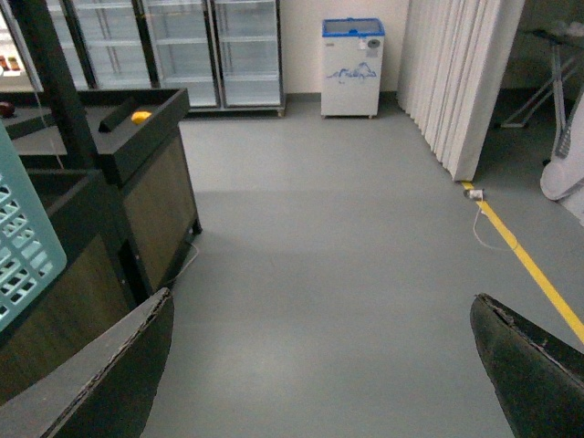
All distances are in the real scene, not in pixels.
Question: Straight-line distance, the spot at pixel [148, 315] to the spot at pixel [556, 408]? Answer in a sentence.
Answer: Taking depth into account, the spot at pixel [148, 315] and the spot at pixel [556, 408] are 0.089 metres apart.

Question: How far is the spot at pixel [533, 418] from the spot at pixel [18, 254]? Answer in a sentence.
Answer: Taking depth into account, the spot at pixel [533, 418] and the spot at pixel [18, 254] are 0.387 metres apart.

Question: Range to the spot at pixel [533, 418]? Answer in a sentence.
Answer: In camera coordinates, the spot at pixel [533, 418] has a depth of 0.078 metres.

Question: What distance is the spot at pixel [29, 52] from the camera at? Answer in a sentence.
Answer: From where the picture was taken, the spot at pixel [29, 52] is about 0.752 metres away.

